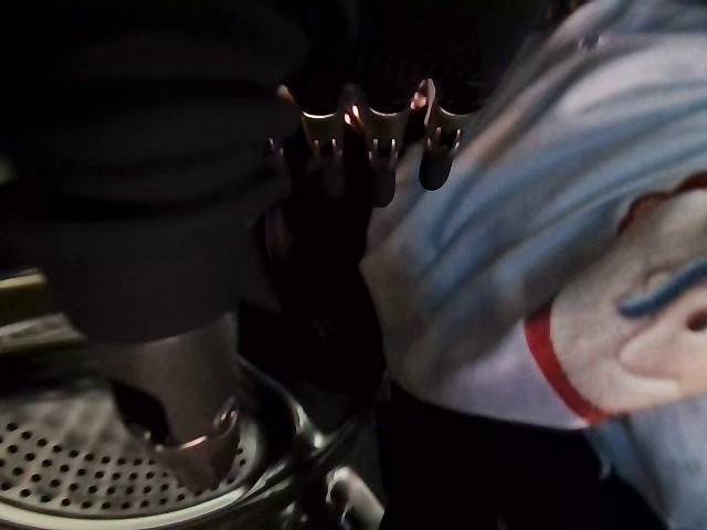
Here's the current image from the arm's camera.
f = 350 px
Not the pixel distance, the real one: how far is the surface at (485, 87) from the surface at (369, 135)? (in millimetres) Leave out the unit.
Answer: 46
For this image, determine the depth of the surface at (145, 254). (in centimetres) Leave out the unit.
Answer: 6
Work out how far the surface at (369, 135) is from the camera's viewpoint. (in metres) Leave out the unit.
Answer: 0.13
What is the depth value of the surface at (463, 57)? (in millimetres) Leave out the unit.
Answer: 75
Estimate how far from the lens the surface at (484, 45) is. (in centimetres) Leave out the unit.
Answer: 7
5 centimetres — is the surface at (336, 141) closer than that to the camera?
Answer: No.
